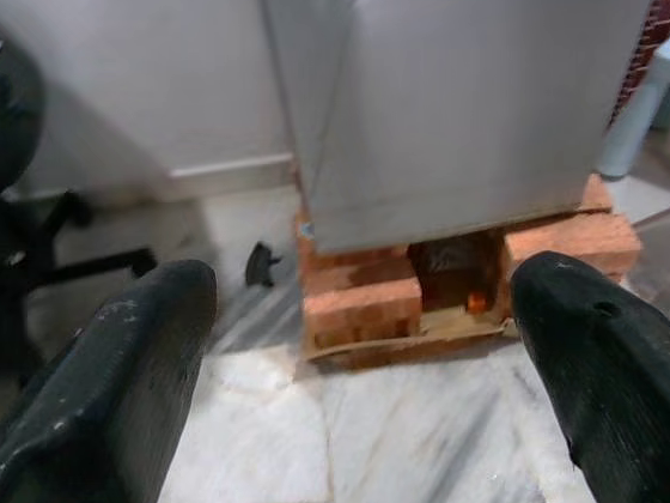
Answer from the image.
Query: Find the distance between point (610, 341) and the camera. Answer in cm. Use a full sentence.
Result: In camera coordinates, point (610, 341) has a depth of 6.8 cm.
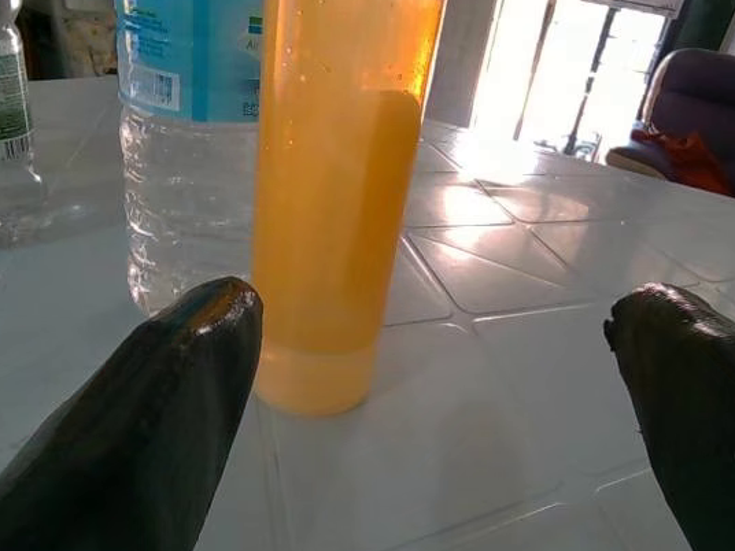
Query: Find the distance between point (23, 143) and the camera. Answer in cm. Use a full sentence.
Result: In camera coordinates, point (23, 143) has a depth of 26.7 cm.
